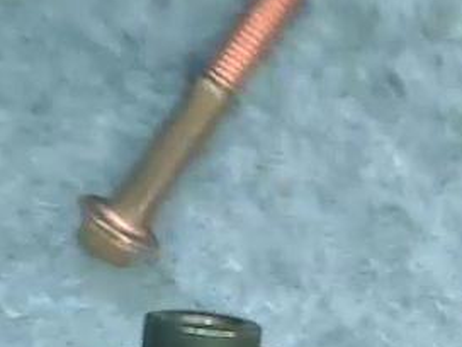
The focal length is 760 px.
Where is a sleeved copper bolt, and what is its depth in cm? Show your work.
Position in the image: (116, 230)
Opposite edges: (93, 254), (277, 35)
Span in pixels = √((277 - 93)² + (254 - 35)²) = 286 px
Actual span ≈ 6.3 cm
Depth = focal length · actual span / span in pixels = 760 · 6.3 / 286 = 16.7 cm
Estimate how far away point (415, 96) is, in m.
0.173
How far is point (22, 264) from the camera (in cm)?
18.9
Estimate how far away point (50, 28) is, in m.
0.172
